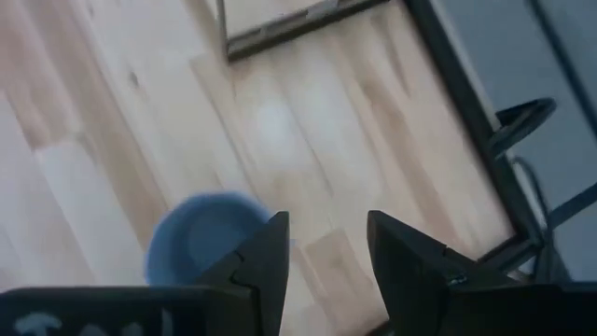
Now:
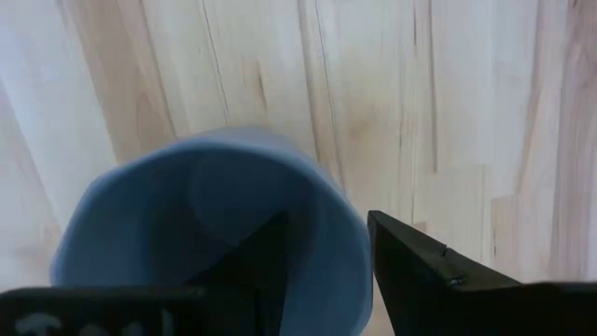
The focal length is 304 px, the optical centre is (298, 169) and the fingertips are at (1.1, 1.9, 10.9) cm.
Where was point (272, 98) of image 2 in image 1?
[224, 181]
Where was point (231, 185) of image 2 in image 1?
[211, 231]
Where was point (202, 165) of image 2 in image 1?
[195, 223]
